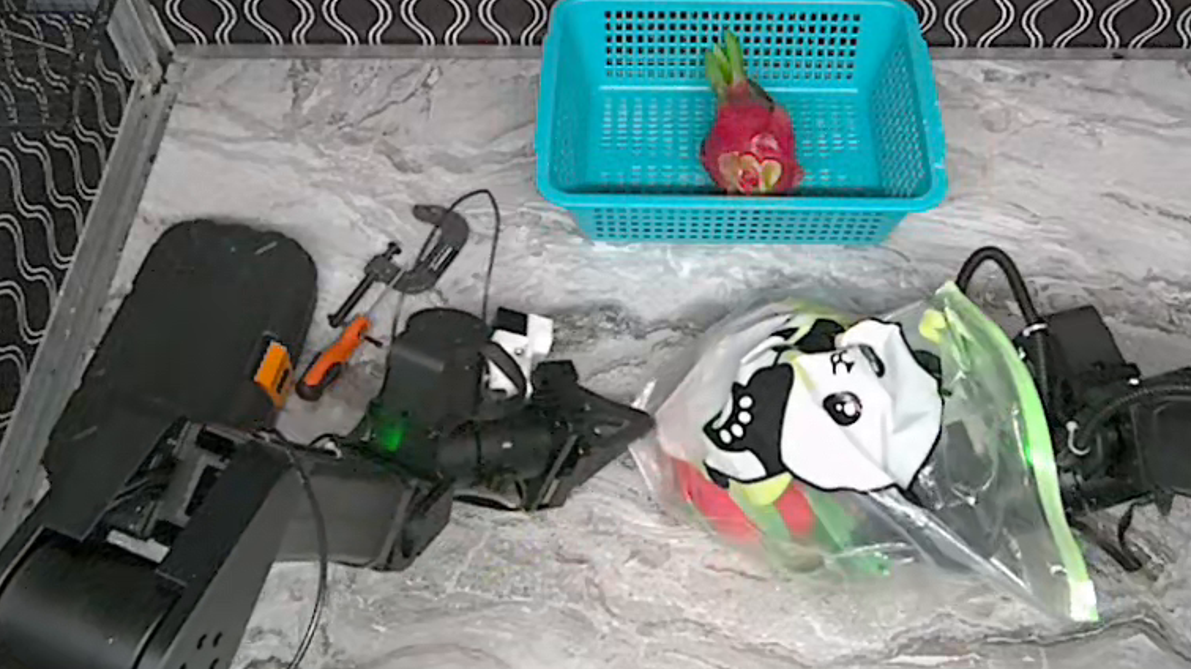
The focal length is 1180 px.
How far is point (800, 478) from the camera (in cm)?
78.7
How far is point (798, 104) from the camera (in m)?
1.18
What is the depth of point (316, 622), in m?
0.87
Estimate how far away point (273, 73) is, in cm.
122.1
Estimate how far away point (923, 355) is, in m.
0.84
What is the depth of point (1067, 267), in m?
1.07
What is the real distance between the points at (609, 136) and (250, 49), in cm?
40.8
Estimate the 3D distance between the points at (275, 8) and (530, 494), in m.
0.64
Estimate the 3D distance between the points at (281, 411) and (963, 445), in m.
0.54
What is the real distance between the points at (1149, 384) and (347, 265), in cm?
67.7
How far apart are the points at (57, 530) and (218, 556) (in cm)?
7.0
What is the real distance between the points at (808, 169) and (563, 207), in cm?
24.9
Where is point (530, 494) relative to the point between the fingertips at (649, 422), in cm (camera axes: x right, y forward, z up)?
-8.6, -4.8, -4.3
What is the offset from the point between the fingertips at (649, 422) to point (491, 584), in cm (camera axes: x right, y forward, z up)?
-11.9, -2.1, -11.8
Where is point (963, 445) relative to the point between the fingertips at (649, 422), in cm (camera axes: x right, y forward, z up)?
21.2, -11.3, 0.7
